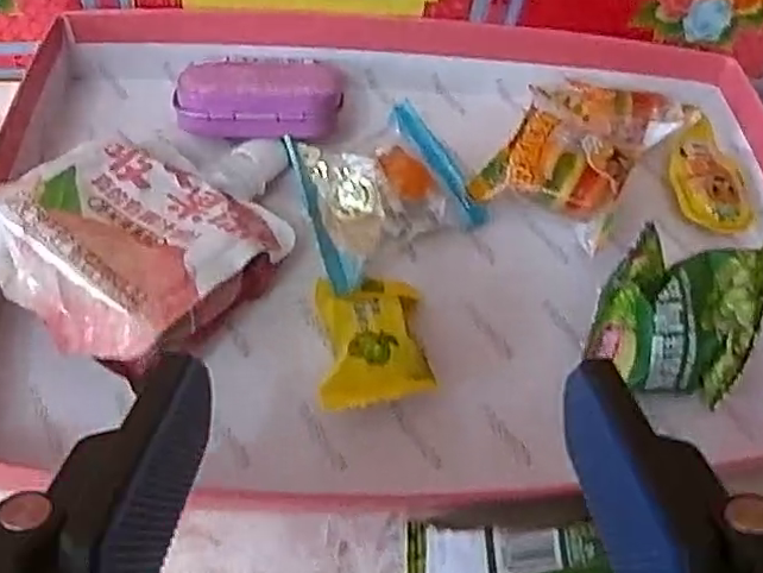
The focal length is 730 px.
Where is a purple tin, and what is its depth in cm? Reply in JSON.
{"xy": [237, 101], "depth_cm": 23.6}
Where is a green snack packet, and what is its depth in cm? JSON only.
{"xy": [680, 326], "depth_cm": 20.0}
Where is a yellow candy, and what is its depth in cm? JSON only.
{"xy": [383, 364], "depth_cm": 19.6}
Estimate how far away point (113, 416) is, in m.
0.191
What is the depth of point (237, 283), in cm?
20.6
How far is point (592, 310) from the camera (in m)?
0.233
